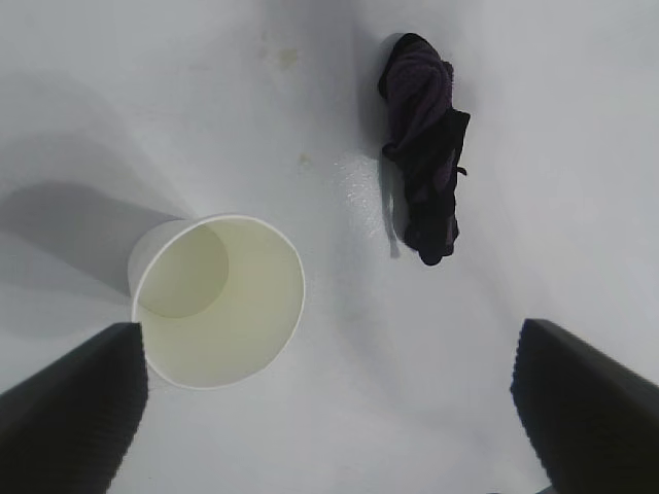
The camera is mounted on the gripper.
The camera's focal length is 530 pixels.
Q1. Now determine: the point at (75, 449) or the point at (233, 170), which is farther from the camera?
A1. the point at (233, 170)

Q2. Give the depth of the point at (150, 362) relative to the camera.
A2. 183 mm

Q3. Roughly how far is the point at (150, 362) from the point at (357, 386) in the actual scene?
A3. 171 mm

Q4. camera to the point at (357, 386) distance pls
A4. 327 mm

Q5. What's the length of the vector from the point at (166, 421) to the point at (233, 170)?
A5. 131 mm

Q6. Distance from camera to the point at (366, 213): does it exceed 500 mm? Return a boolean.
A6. false

